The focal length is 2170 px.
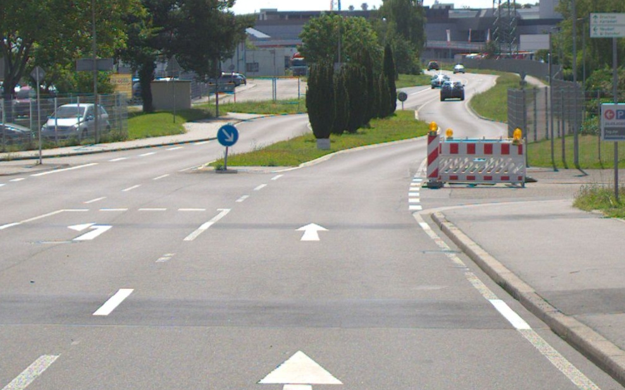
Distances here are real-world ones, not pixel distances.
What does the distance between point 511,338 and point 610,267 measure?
6.18 metres

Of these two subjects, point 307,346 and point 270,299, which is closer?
point 307,346

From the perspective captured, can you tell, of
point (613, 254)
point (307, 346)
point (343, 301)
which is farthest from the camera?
point (613, 254)

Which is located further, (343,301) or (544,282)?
(544,282)

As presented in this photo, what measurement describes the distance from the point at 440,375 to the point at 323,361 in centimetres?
92

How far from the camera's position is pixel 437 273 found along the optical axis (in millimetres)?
23255

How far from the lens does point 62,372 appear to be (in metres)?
13.7

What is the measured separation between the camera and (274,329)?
16.9 meters

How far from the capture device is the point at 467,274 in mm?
22912

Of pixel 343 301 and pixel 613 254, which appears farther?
pixel 613 254

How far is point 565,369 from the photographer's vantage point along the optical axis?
46.3ft

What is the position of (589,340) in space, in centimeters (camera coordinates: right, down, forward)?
(198, 103, 1556)

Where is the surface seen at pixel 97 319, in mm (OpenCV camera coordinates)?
(-1718, 991, 17332)

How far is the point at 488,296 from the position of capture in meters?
20.2

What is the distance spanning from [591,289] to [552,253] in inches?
202

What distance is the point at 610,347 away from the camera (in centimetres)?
1454

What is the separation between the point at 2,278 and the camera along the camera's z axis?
2222 cm

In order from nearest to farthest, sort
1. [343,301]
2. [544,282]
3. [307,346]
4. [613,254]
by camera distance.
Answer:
[307,346]
[343,301]
[544,282]
[613,254]

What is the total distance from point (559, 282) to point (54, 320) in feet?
18.4

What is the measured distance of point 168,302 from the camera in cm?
1888

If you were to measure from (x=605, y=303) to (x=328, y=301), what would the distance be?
8.45ft

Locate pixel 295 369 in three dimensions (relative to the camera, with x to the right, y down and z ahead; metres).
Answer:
(-0.11, 1.11, 13.94)

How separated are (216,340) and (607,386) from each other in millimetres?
3596
